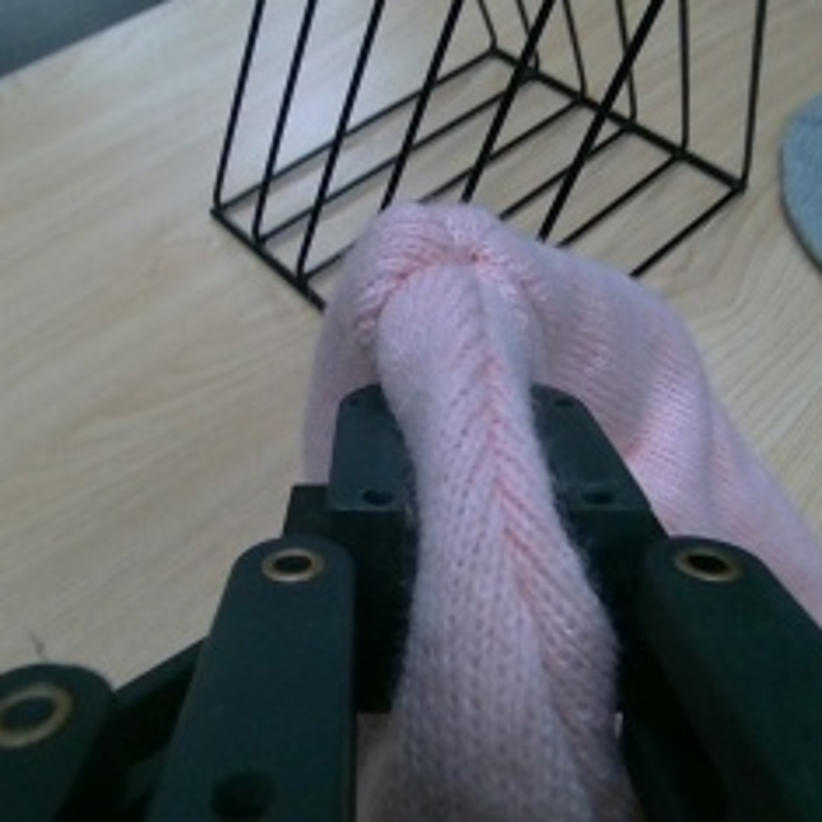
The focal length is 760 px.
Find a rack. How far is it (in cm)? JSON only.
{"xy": [550, 113], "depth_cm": 38.6}
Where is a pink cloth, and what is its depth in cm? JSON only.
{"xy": [473, 316], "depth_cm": 9.8}
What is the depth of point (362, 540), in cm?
8.0
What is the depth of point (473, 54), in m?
0.42
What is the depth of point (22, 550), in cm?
26.1
